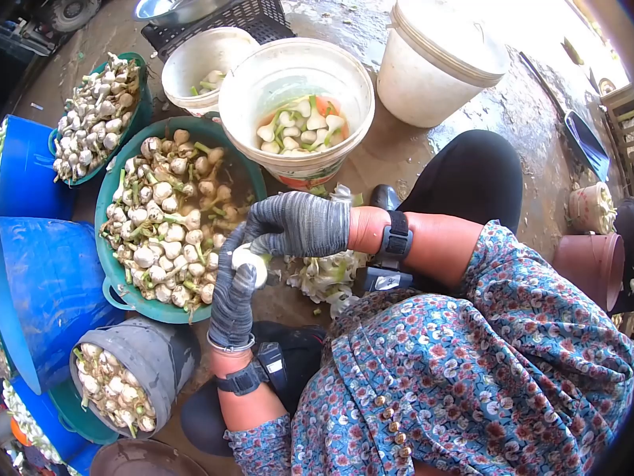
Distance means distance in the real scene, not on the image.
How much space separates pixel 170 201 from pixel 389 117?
68.2cm

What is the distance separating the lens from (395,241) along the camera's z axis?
0.262 meters

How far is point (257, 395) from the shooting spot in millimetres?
284

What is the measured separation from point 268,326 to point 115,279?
0.481m

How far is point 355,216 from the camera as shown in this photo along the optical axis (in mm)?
271

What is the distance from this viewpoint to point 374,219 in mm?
269

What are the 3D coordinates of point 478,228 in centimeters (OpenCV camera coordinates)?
(20.7, -1.2, 26.0)

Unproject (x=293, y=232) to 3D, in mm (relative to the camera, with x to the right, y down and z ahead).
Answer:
(-25, -6, 264)

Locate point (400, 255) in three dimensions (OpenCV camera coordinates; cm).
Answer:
(9.5, 1.9, 26.6)

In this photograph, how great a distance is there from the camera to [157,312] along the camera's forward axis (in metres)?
0.509

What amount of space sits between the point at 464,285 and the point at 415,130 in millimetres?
599

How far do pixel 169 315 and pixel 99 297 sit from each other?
0.330 metres

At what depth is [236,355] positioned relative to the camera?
27.5 centimetres

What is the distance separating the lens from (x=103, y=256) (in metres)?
0.506

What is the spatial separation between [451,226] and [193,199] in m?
0.562

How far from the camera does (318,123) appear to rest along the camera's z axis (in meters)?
0.588

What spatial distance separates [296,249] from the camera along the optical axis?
0.888ft

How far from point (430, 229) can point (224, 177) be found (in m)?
0.480
